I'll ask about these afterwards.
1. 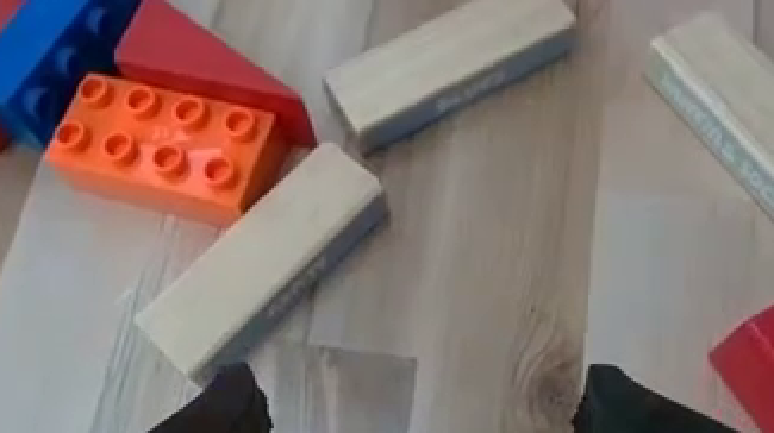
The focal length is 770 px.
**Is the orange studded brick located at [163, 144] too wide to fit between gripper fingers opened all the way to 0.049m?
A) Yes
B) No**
B

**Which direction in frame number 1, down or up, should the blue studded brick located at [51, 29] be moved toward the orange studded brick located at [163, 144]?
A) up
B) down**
B

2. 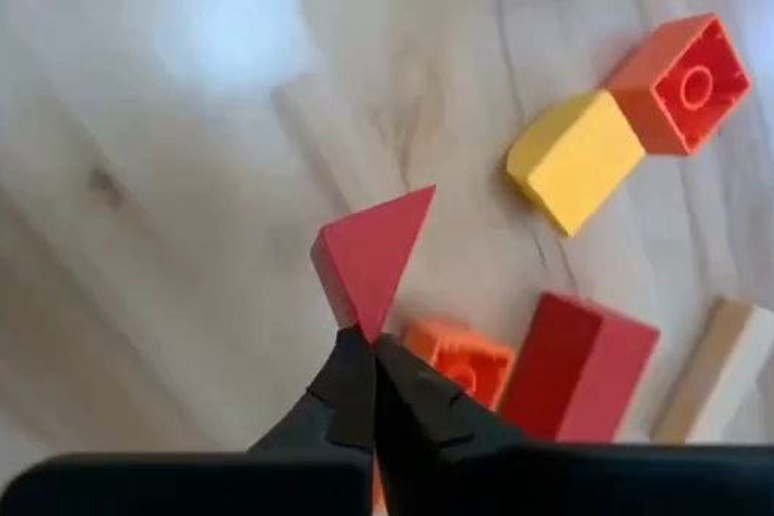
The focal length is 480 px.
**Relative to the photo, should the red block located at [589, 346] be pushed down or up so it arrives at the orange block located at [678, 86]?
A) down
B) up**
B

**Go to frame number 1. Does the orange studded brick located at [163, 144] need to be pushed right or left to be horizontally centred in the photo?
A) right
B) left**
A

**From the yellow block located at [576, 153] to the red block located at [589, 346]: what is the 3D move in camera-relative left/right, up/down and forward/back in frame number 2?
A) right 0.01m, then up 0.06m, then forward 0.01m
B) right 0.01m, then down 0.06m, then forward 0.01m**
B

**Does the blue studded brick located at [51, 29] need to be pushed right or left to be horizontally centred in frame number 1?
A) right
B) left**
A

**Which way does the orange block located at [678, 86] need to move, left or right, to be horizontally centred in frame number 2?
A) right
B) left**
B

